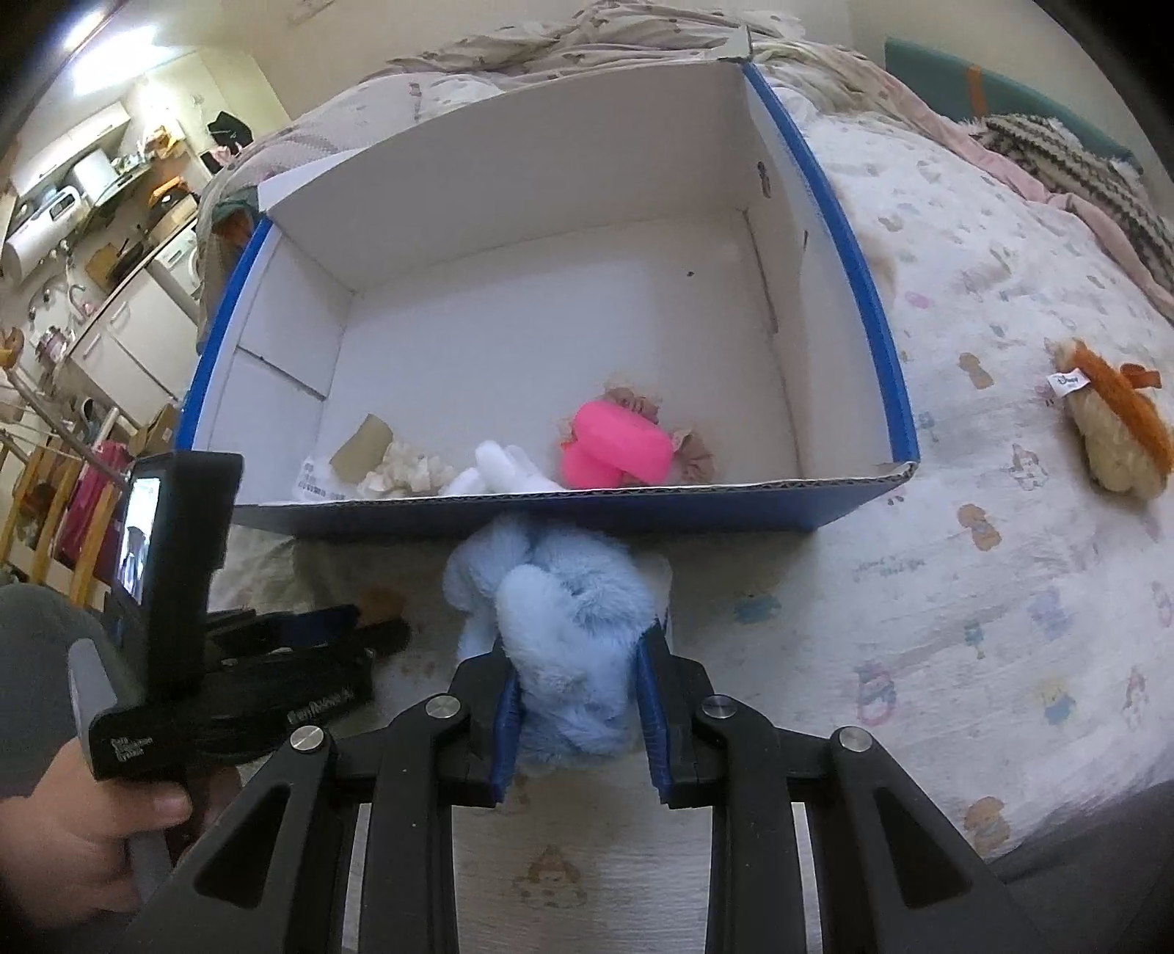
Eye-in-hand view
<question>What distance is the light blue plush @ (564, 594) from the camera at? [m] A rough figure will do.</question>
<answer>0.11</answer>
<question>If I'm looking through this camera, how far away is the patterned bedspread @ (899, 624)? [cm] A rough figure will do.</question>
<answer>16</answer>
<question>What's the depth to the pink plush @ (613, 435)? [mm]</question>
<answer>193</answer>
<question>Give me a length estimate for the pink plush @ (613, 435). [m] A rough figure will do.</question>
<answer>0.05</answer>
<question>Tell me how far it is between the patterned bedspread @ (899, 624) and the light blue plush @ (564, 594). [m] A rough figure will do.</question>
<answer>0.15</answer>
